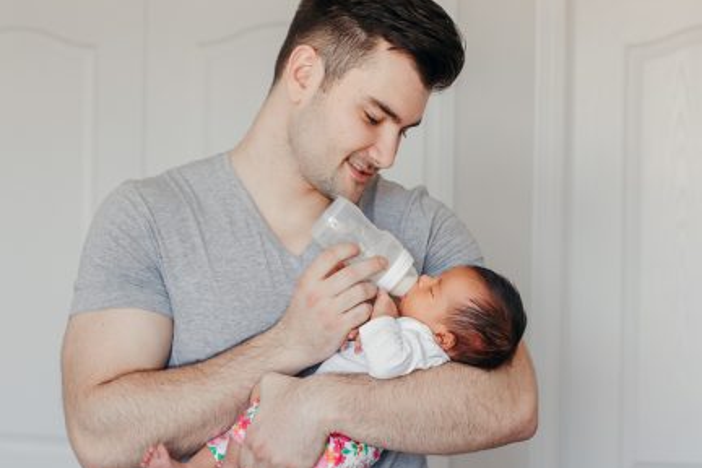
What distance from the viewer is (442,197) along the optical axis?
95.7 inches

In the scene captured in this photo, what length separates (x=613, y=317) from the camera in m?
2.45

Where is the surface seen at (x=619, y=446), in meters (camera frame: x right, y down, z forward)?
(0.71, 0.56, 2.46)

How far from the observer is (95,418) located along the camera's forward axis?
121 cm

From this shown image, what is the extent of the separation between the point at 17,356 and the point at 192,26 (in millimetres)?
1056

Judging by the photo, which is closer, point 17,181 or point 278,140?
point 278,140

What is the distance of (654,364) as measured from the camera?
2448mm

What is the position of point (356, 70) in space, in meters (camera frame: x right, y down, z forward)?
(0.01, -0.23, 1.32)

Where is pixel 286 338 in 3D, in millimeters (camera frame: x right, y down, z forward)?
(-83, 136, 1229)

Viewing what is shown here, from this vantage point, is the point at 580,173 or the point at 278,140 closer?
the point at 278,140

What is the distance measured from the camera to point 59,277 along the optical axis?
268cm

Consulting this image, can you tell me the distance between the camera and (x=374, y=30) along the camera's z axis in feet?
4.30

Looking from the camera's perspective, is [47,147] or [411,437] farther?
[47,147]

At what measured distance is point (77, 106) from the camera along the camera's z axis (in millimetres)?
2664

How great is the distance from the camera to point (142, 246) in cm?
128

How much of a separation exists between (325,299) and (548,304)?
1.33 m

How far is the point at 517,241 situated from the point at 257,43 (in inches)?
34.5

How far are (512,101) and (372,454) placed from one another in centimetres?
138

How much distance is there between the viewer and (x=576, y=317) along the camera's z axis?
2.47 m

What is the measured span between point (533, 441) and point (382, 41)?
144cm

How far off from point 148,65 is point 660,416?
167cm
